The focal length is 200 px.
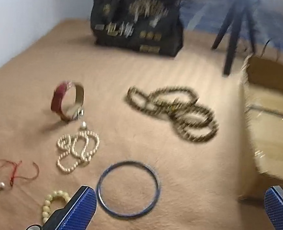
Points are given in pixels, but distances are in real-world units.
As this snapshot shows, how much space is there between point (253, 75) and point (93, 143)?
304 mm

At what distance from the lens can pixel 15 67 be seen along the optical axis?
1.500 feet

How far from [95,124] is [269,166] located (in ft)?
0.81

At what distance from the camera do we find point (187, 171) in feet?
0.73

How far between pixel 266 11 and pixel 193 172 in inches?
58.29

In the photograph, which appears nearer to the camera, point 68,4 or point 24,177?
point 24,177

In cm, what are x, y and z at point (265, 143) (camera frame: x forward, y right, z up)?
(23.4, 16.9, -3.8)

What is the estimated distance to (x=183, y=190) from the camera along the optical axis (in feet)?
0.67

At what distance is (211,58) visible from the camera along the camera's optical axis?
0.44 m

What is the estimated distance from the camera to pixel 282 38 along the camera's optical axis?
0.65 metres

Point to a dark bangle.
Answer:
(128, 189)

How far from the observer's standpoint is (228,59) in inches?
15.05

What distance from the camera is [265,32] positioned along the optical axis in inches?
26.65

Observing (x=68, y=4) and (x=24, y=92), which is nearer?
(x=24, y=92)

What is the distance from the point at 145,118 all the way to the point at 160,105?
3.4 cm

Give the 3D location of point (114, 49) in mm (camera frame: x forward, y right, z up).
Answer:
(481, -70, 163)

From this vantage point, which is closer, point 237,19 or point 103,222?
point 103,222

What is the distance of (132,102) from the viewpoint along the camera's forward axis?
0.32 meters
